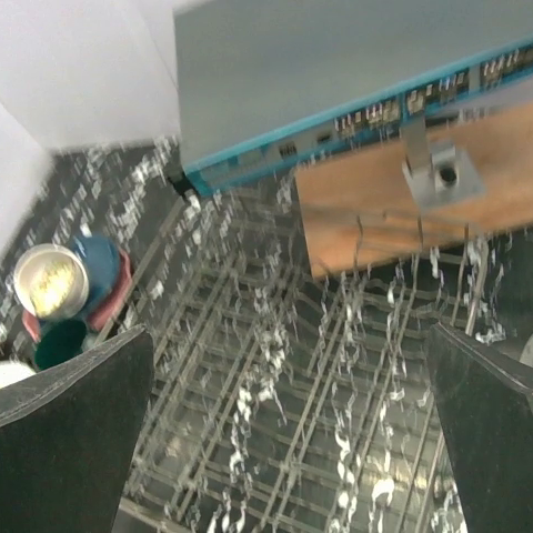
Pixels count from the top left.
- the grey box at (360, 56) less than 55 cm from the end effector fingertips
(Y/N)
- Y
